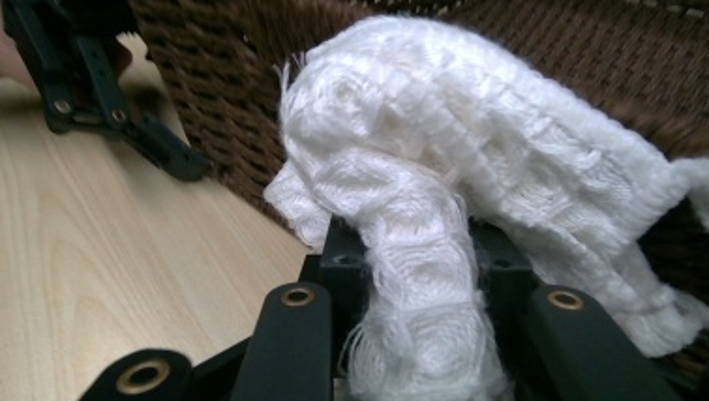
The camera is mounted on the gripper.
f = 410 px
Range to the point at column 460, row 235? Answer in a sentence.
Looking through the camera, the point at column 460, row 235 is about 8.0 cm away.
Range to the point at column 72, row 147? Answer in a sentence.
Looking through the camera, the point at column 72, row 147 is about 26.3 cm away.
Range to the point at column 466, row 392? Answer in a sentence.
Looking through the camera, the point at column 466, row 392 is about 6.4 cm away.
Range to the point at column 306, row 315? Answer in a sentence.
Looking through the camera, the point at column 306, row 315 is about 6.5 cm away.
